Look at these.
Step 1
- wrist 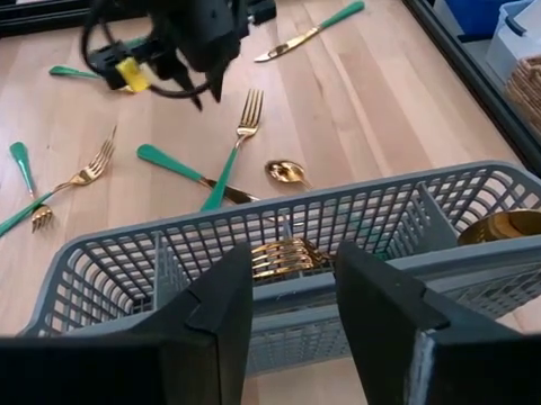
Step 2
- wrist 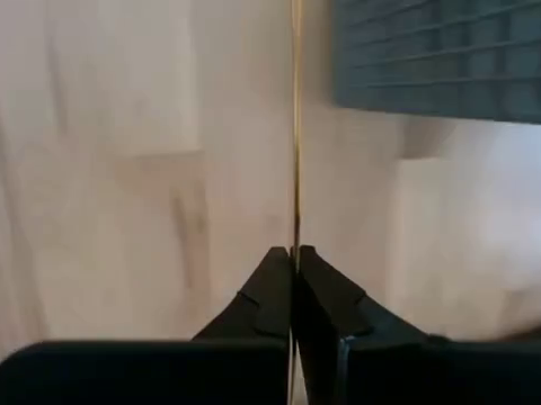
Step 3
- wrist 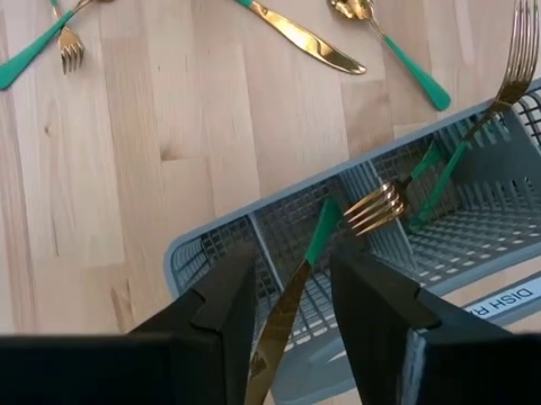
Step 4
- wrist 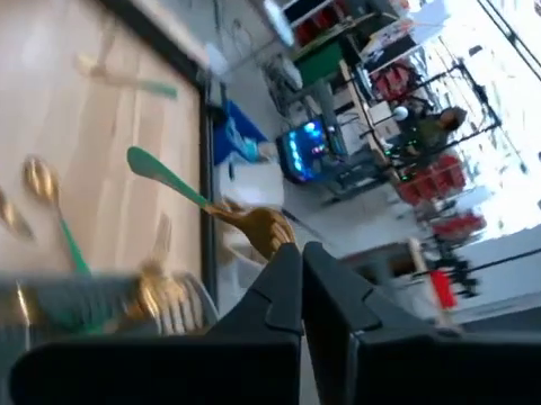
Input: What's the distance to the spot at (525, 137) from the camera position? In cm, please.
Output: 383.2 centimeters
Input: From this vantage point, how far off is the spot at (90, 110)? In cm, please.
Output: 51.9 centimeters
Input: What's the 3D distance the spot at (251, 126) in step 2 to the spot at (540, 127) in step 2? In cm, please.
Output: 25.4 centimeters
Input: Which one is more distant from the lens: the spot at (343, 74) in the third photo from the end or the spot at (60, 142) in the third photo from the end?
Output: the spot at (343, 74) in the third photo from the end
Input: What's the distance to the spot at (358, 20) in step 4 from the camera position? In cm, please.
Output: 412.6 centimeters
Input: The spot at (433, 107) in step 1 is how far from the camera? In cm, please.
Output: 48.4 centimeters
